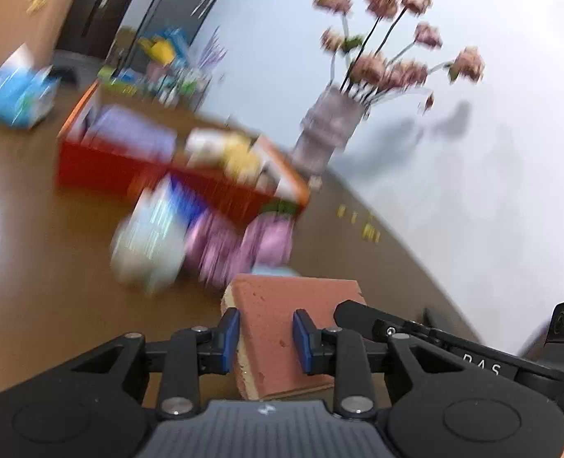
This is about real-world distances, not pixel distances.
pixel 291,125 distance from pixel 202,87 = 107 centimeters
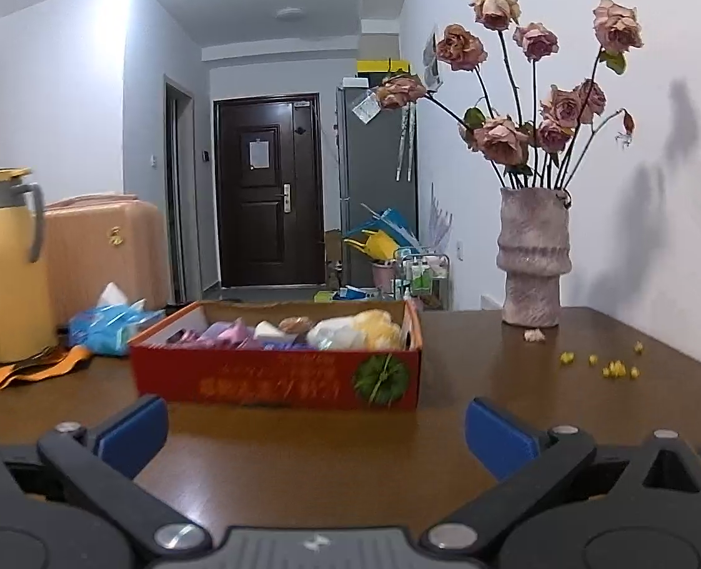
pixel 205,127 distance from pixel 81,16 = 215 centimeters
